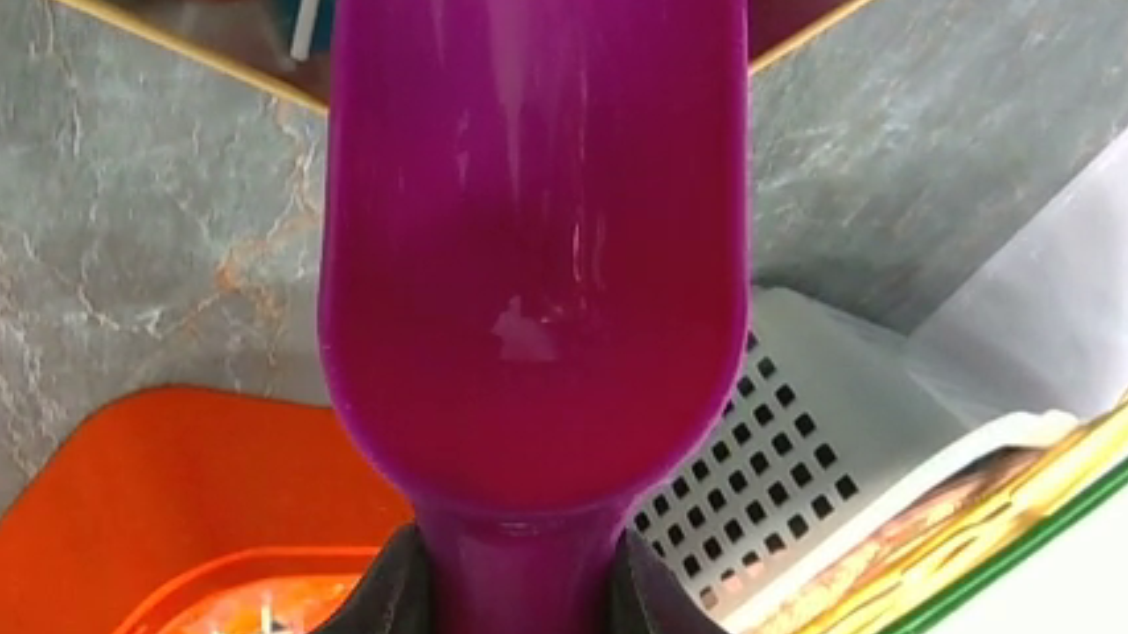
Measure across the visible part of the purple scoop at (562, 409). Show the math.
Real size: about 4.2 cm
Edges: (339, 409), (717, 409)
Size in the image = 717 - 339 = 378 px
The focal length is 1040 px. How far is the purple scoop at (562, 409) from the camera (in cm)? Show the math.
Distance from the camera = focal length * real size / size in the image = 1040 * 4.2 / 378 = 11.6 cm
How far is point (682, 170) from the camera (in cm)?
11.6
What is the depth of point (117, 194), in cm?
20.6
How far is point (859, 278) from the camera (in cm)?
44.5
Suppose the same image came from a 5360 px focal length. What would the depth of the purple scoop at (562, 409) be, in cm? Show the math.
Distance from the camera = focal length * real size / size in the image = 5360 * 4.2 / 378 = 59.6 cm
